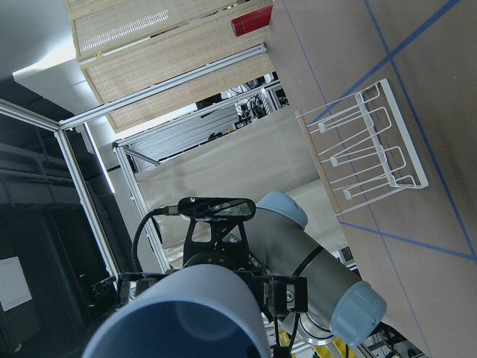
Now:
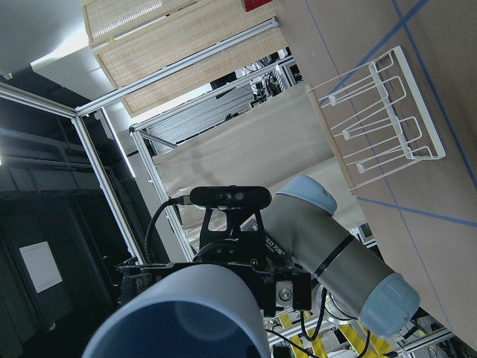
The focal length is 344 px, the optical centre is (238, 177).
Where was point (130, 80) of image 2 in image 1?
[116, 96]
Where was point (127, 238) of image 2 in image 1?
[106, 256]
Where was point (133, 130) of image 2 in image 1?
[116, 146]
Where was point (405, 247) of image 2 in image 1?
[386, 272]
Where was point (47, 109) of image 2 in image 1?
[28, 120]
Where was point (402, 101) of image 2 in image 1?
[387, 131]
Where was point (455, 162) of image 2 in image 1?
[437, 192]
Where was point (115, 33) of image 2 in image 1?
[104, 49]
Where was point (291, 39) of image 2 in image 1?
[278, 64]
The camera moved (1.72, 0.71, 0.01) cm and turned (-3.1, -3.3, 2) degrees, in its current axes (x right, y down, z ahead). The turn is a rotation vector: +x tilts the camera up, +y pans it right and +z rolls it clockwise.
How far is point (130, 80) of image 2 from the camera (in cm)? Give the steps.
Match in image 1: (116, 96)
Lens distortion: small
Corrected for the turn = (116, 96) rotated by (3.1, 3.3, -2) degrees = (133, 82)
Parallax in x = 133 - 130 = 3 px, too small to triangulate
Estimated depth: about 172.3 cm
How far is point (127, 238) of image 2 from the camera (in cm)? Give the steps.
Match in image 1: (106, 256)
Lens distortion: small
Corrected for the turn = (106, 256) rotated by (3.1, 3.3, -2) degrees = (132, 239)
Parallax in x = 132 - 127 = 5 px, too small to triangulate
Estimated depth: about 131.5 cm
